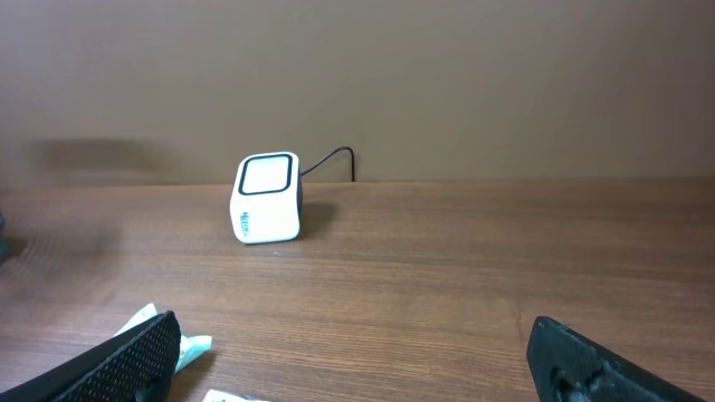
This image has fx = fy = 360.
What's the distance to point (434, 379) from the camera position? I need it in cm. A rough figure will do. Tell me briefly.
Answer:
Seen from the camera, point (434, 379) lies at a depth of 28 cm.
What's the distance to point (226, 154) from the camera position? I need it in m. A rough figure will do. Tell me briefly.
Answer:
The camera is separated from point (226, 154) by 0.67 m.
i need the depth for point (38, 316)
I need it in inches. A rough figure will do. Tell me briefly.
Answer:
In this image, the depth of point (38, 316) is roughly 16 in.
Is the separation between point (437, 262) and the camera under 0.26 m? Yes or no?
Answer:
no
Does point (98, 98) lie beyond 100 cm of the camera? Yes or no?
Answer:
no
